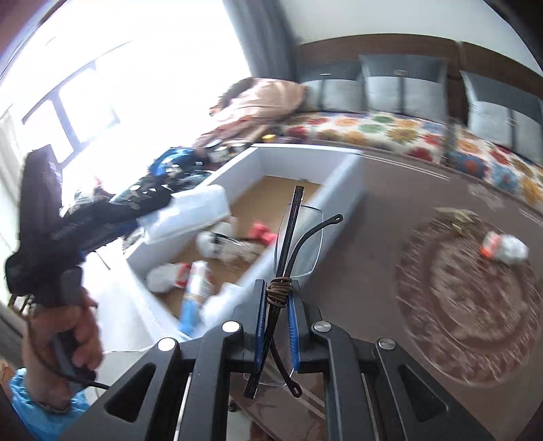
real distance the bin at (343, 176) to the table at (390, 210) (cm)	13.5
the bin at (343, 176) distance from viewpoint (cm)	34.7
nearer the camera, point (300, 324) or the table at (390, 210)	point (300, 324)
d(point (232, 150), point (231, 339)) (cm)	102.7
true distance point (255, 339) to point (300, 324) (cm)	2.0
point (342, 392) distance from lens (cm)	4.6
